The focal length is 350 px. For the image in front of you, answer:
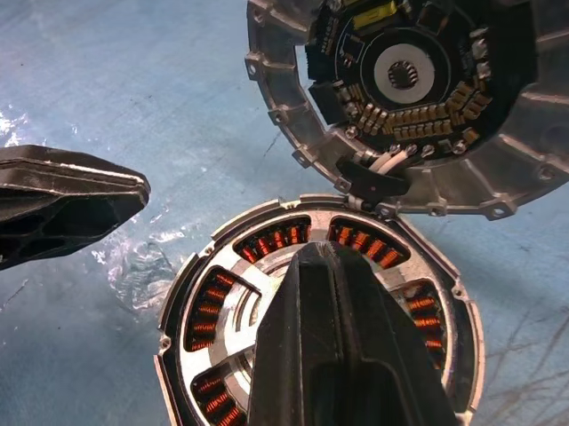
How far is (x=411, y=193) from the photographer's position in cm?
11.2

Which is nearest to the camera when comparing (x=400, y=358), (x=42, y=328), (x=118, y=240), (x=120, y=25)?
(x=400, y=358)

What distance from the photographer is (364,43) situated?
3.60 inches

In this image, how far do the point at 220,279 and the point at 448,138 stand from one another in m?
0.085

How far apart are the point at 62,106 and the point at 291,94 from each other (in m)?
0.232

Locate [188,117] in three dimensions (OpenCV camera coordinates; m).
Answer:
(-0.060, -0.064, 0.231)

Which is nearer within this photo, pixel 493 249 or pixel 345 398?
pixel 345 398

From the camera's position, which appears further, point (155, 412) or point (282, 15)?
point (155, 412)

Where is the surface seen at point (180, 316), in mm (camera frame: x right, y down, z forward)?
(-33, 34, 115)

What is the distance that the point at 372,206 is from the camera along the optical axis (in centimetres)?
12.1

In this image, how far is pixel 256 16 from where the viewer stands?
0.095 m

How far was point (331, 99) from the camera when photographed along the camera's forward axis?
0.108 m

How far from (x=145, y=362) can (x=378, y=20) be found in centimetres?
14.2

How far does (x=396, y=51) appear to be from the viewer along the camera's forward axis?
0.290 feet

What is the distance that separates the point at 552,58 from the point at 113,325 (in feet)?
0.555

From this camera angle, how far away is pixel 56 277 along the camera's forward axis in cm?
17.0

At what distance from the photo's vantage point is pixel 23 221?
94 millimetres

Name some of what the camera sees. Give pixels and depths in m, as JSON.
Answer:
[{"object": "motor housing", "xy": [236, 321], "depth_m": 0.114}]
